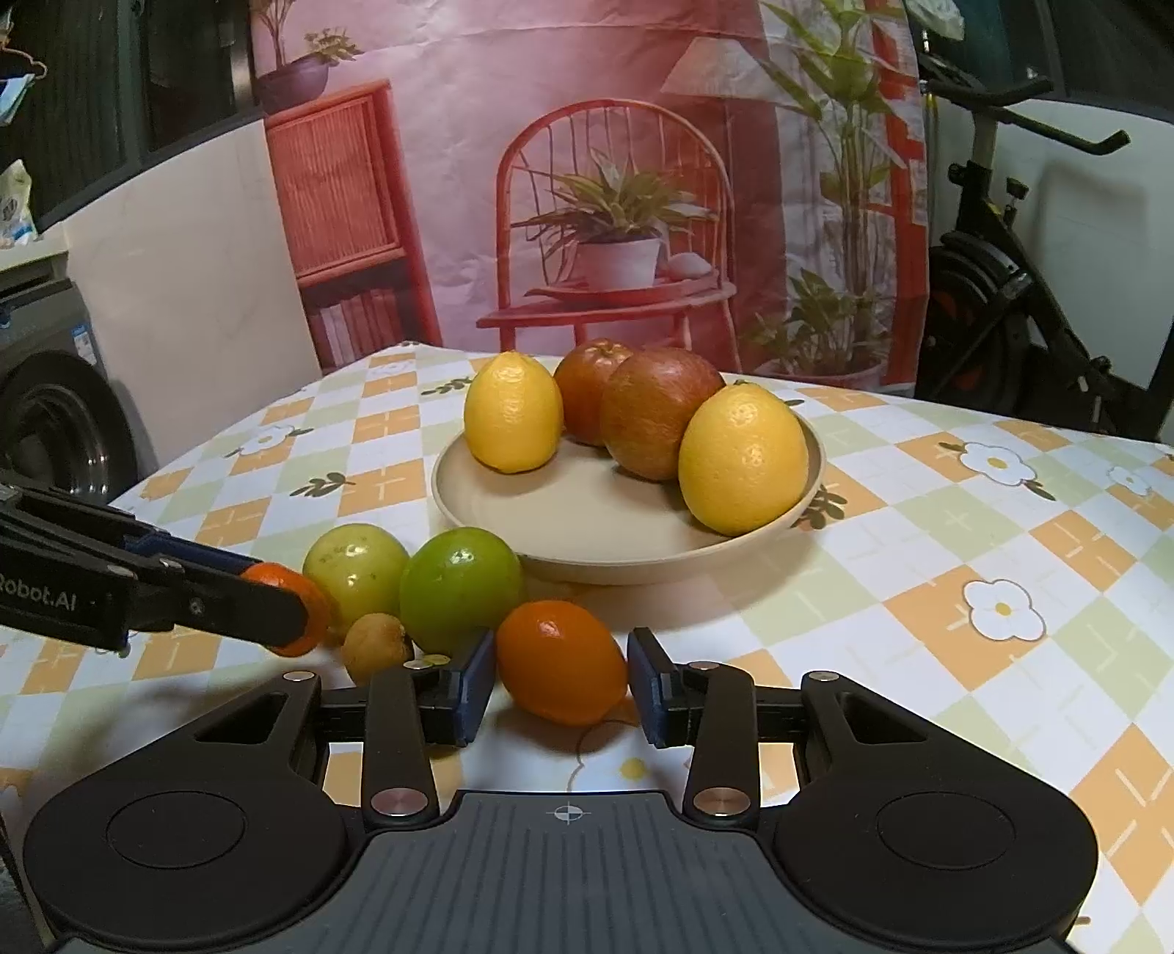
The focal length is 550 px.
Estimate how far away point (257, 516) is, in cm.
32.3
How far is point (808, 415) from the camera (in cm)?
34.6
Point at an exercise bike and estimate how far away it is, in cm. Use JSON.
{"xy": [980, 362], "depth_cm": 93.8}
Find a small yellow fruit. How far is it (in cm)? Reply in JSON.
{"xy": [743, 448], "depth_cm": 21.0}
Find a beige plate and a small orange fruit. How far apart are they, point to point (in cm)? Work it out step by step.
Beige plate: at (580, 521), depth ≈ 26.5 cm
Small orange fruit: at (560, 664), depth ≈ 13.8 cm
Offset in the image plane ≈ 3.6 cm
Depth offset = 26.5 − 13.8 = 12.7 cm
Distance = √(offset in the image plane² + depth offset²) = √(3.6² + 12.7²) = 13.2 cm
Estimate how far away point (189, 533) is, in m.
0.319
